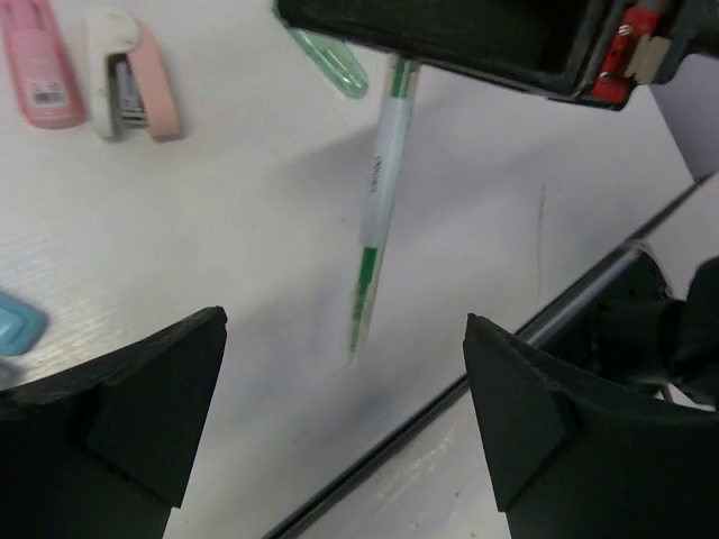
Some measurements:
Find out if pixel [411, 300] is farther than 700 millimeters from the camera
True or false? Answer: False
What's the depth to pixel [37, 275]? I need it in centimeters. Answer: Approx. 22.0 centimeters
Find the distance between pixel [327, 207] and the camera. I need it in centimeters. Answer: Approx. 29.2 centimeters
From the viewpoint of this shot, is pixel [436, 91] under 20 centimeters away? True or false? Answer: False
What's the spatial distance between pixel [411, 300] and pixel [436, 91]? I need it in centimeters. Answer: Approx. 16.8 centimeters
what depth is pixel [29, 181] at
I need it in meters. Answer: Approx. 0.225 meters
